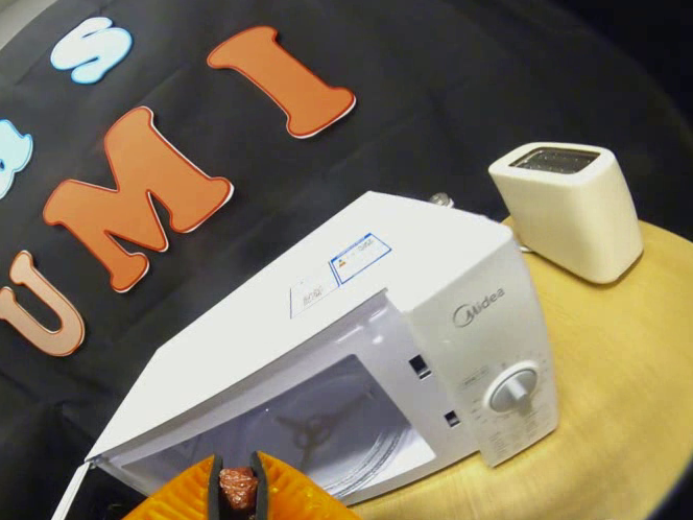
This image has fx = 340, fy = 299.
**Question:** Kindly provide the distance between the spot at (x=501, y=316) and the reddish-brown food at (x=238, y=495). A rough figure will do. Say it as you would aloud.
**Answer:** One hundred seventy-three millimetres

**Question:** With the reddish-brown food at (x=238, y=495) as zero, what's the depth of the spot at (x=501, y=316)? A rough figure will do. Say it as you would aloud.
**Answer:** Ninety-eight millimetres

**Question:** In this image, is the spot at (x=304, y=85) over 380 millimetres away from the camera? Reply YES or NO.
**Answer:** YES

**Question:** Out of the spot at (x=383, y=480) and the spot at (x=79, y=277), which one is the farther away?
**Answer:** The spot at (x=79, y=277)

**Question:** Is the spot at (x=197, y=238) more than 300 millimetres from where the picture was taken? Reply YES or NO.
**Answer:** YES

